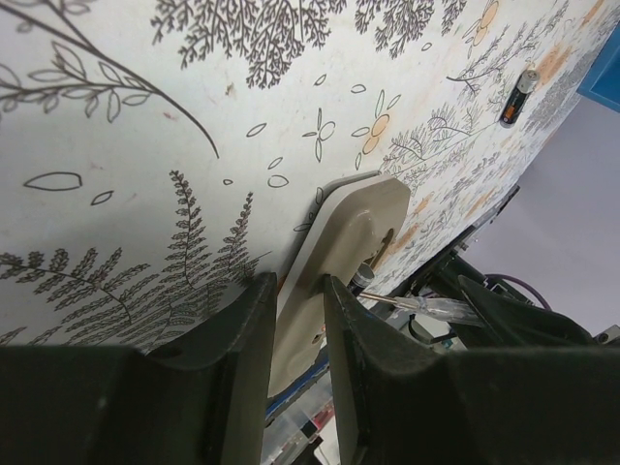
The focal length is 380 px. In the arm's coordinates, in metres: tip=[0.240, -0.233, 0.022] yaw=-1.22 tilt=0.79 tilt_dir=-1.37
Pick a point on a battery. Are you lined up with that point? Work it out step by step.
Battery: pixel (530, 77)
Where the gripper would land if lowered vertically: (298, 281)
Offset right in the image ≈ 0.190 m
Offset up in the image ≈ 0.001 m
Image right, in the arm's axes = (cos(yaw), sin(yaw)) = (cos(-1.22), sin(-1.22)) = (0.344, -0.939)
Image up, in the arm's axes = (-sin(yaw), cos(yaw)) = (0.939, 0.344)
Move = offset right * image right + offset up * image up = 0.190 * (0.344, -0.939) + 0.001 * (0.939, 0.344) = (0.066, -0.178) m
Goal = tip + move = (0.240, -0.233) + (0.066, -0.178) = (0.306, -0.411) m
Length of the move = sqrt(0.066^2 + (-0.178)^2) = 0.190 m
Lined up (within 0.02 m)? 0.190 >= 0.02, so no
